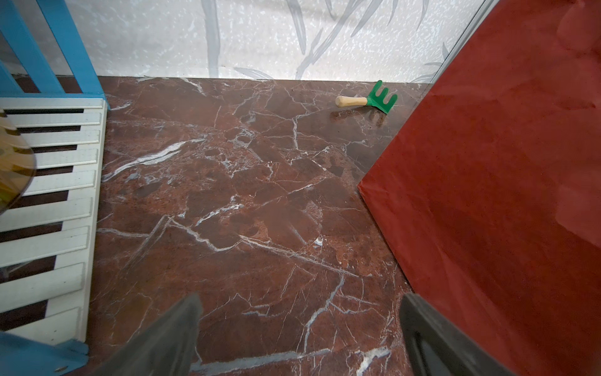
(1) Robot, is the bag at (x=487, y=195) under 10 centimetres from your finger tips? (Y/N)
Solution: N.
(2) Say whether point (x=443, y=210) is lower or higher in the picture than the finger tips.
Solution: Higher.
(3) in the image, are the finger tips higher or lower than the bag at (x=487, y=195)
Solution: Lower.
